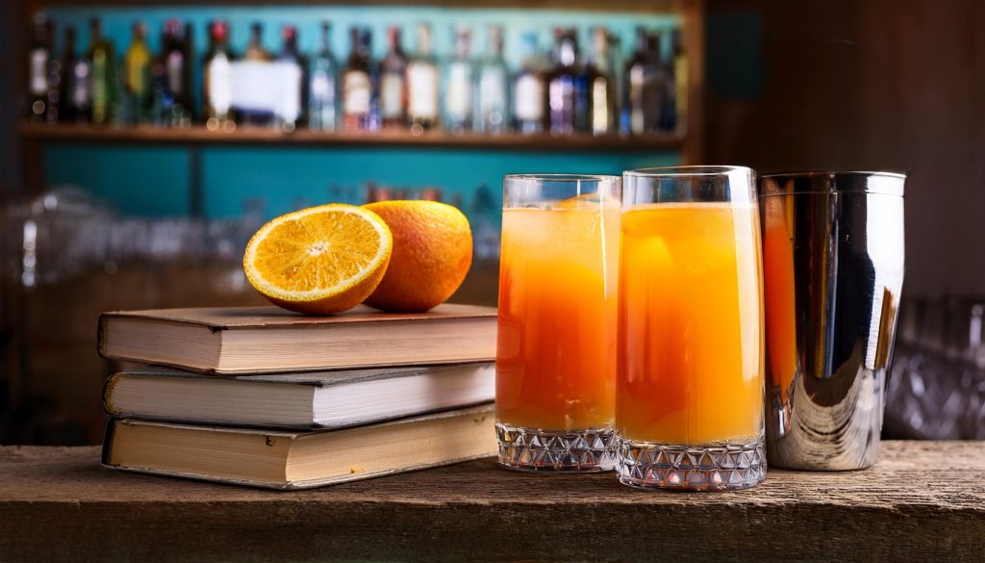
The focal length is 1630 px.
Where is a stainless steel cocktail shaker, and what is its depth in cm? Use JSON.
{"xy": [830, 314], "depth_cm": 82.2}
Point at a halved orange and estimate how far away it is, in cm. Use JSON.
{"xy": [318, 258], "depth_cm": 87.1}
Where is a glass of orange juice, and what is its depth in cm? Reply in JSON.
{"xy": [690, 329], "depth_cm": 78.1}
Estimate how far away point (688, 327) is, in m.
0.781
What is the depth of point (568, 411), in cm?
82.3
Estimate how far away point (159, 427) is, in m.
0.820
